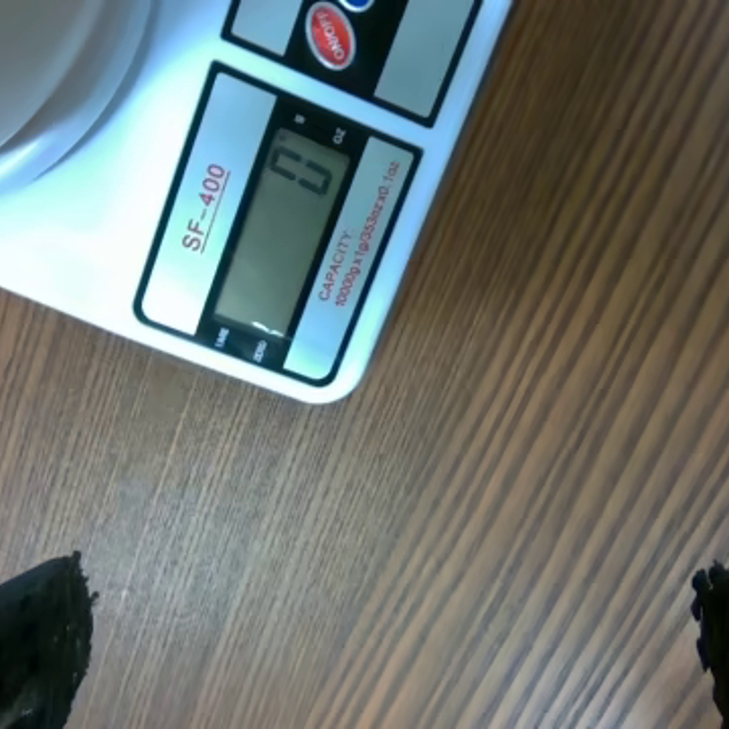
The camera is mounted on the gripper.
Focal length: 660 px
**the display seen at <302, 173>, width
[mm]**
Roughly 19 mm

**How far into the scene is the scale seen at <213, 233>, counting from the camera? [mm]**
Roughly 167 mm

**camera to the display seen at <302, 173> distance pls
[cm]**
Roughly 16.5 cm

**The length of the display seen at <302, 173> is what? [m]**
Roughly 0.050 m

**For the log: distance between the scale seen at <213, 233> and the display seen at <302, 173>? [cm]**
Roughly 2.7 cm

